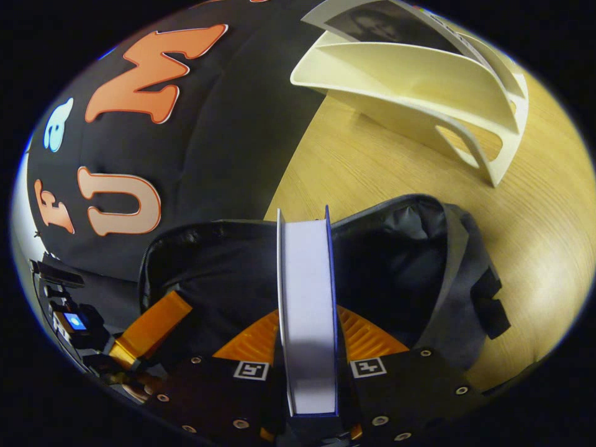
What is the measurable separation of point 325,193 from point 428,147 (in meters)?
0.248

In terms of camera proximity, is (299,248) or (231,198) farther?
(231,198)

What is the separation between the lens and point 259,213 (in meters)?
0.723

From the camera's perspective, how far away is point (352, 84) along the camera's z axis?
0.214m

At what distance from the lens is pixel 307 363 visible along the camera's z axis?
93 mm

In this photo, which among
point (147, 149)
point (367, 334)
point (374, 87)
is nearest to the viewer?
point (367, 334)

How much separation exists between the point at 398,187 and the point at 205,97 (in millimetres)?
476

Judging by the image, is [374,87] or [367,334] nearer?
[367,334]

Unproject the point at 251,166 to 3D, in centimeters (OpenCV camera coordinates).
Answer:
(-14.2, -19.7, 56.9)

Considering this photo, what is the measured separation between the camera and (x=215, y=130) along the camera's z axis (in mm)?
434

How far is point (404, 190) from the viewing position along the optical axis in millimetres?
246

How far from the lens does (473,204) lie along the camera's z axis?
0.507ft

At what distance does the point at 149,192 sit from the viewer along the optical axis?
46.3 centimetres

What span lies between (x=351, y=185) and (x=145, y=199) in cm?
56.9

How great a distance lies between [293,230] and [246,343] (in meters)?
0.087

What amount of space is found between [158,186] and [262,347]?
1.893ft

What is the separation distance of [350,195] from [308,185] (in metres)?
0.168

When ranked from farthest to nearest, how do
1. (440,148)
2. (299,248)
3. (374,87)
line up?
1. (374,87)
2. (440,148)
3. (299,248)

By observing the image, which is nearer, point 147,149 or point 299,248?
point 299,248

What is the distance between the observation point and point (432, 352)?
0.186ft

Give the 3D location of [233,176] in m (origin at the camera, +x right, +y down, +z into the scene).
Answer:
(-0.195, -0.164, 0.568)

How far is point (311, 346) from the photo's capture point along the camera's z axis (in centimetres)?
9.9

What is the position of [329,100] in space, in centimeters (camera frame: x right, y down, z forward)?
(8.4, -39.3, 45.7)
